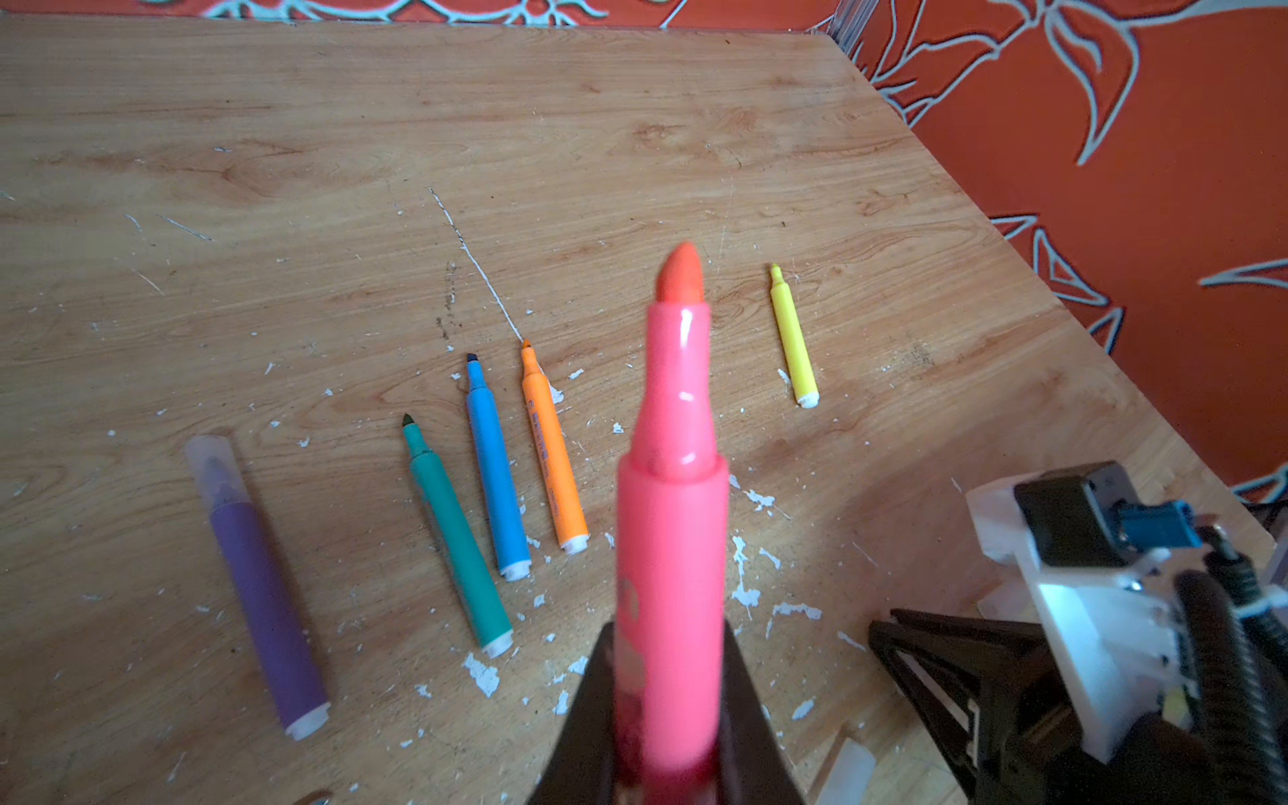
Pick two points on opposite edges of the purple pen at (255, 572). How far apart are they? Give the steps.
True size ~ 13.7 cm
Edges: (205, 434), (313, 733)
Size in the image = sqrt((313 - 205)**2 + (733 - 434)**2) = 318 px
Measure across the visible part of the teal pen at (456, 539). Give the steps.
True size ~ 12.4 cm
Edges: (407, 416), (502, 653)
Size in the image = sqrt((502 - 407)**2 + (653 - 416)**2) = 255 px
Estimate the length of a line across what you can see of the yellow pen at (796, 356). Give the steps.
True size ~ 12.1 cm
Edges: (772, 264), (810, 408)
Size in the image = sqrt((810 - 772)**2 + (408 - 264)**2) = 149 px
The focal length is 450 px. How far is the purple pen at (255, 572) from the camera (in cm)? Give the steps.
Depth = focal length * true size / size in the image = 450 * 13.7 / 318 = 19.4 cm
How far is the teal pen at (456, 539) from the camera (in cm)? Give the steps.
Depth = focal length * true size / size in the image = 450 * 12.4 / 255 = 21.9 cm
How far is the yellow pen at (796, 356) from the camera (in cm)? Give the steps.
Depth = focal length * true size / size in the image = 450 * 12.1 / 149 = 36.5 cm
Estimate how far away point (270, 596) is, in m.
0.19
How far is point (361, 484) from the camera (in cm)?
23.2
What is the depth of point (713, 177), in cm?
42.0
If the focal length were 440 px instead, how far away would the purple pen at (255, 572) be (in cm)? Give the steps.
Depth = focal length * true size / size in the image = 440 * 13.7 / 318 = 19.0 cm
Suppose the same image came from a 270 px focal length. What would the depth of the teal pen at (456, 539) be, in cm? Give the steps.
Depth = focal length * true size / size in the image = 270 * 12.4 / 255 = 13.1 cm
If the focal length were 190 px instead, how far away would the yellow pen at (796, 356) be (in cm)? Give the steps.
Depth = focal length * true size / size in the image = 190 * 12.1 / 149 = 15.4 cm
